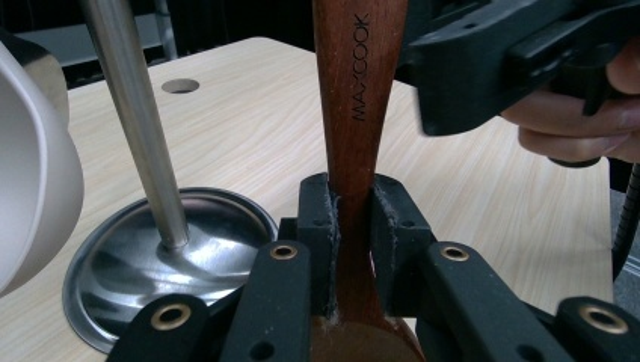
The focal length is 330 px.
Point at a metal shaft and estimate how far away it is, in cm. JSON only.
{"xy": [116, 41], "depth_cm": 13.8}
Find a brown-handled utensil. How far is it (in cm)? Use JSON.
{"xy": [358, 26], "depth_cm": 8.0}
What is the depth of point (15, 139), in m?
0.112
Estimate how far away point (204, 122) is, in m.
0.387
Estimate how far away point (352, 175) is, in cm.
9.4
